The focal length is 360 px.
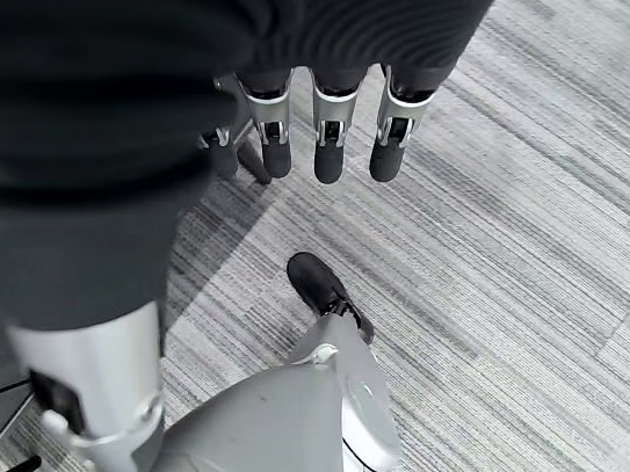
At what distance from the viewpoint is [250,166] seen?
587 mm

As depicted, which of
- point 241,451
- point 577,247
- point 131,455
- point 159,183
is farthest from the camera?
point 577,247

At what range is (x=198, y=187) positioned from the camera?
6.9 cm

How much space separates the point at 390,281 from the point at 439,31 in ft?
1.790

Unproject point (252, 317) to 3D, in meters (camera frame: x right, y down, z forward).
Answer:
(-0.107, 0.138, 0.608)

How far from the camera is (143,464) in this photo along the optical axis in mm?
93

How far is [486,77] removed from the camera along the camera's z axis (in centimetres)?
64.0

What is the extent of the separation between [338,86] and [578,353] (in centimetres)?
61.7

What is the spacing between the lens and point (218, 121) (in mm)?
67

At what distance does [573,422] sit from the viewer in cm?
54.7

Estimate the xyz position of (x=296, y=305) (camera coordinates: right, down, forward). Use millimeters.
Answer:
(-31, 118, 607)

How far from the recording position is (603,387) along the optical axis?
0.551m

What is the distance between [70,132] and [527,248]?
0.656 meters

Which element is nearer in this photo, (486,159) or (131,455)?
(131,455)

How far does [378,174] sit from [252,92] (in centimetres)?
7.1

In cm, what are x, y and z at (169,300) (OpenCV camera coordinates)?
(-25.3, 11.3, 62.2)

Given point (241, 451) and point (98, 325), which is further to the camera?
point (241, 451)

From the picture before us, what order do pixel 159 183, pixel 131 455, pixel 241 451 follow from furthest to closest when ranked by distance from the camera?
pixel 241 451 > pixel 131 455 > pixel 159 183

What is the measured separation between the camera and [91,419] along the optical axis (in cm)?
7.2

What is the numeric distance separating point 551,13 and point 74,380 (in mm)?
829

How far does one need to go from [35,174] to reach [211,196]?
61.7 cm

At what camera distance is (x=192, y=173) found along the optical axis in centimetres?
6.6

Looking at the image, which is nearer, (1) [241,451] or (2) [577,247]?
(1) [241,451]
